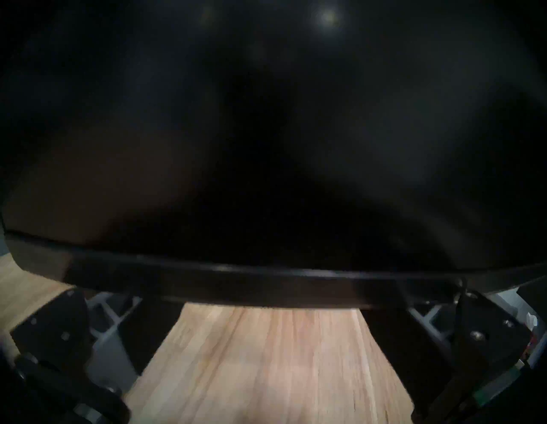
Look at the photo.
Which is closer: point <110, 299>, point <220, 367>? Point <110, 299>.
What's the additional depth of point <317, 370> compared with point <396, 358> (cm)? 10.2 centimetres.
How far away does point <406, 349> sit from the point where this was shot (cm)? 5.9 centimetres.
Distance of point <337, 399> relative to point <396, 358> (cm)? 13.2 centimetres.
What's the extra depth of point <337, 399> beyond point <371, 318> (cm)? 6.5 centimetres.
